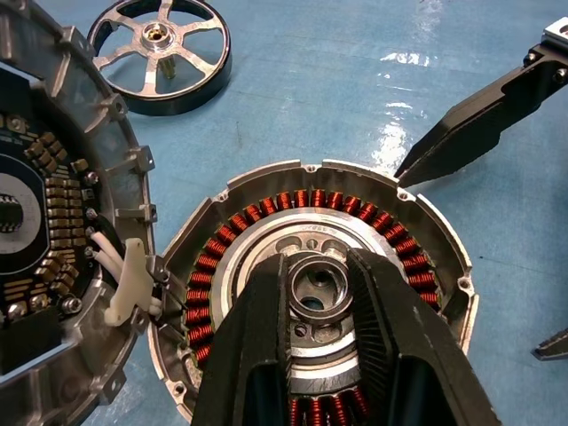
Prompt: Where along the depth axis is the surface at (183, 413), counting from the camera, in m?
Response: 0.086

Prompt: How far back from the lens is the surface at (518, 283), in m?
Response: 0.134

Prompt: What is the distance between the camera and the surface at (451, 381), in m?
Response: 0.057

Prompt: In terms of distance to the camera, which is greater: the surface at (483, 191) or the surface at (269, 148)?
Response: surface at (269, 148)

